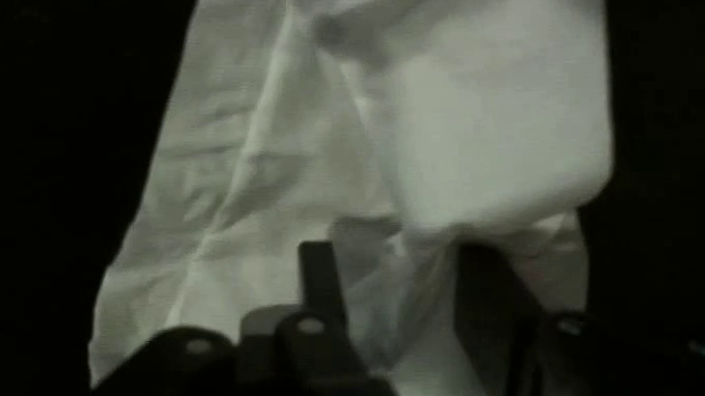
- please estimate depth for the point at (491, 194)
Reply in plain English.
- It's roughly 14.6 centimeters from the lens.
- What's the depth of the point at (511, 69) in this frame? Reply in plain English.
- The depth is 14.1 centimeters.
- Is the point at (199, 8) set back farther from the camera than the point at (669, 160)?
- nope
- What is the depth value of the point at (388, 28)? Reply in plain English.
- Estimated at 14.0 centimeters.
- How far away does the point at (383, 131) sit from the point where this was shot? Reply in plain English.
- I'd say 14.7 centimeters.
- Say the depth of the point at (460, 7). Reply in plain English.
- Roughly 13.8 centimeters.
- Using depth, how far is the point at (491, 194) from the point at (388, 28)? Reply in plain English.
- It comes to 3.6 centimeters.
